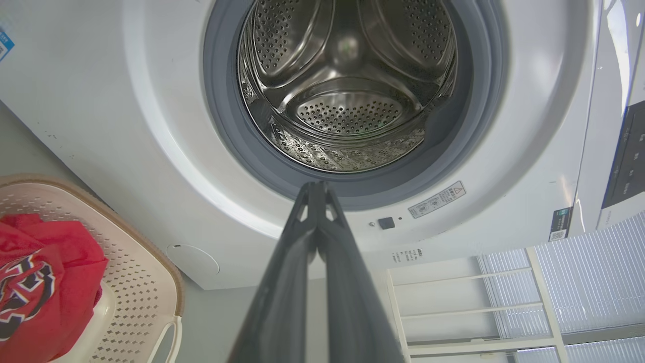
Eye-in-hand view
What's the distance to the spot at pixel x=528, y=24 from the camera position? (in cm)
22.6 centimetres.

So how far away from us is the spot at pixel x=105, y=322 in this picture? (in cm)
38.6 centimetres.

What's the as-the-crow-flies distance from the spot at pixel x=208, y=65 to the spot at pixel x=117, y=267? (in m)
0.343 metres.

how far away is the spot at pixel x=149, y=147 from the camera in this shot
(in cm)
34.0 centimetres.

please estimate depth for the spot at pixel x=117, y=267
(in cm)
37.4 centimetres.

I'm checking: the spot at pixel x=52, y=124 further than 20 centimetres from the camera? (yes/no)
Yes.

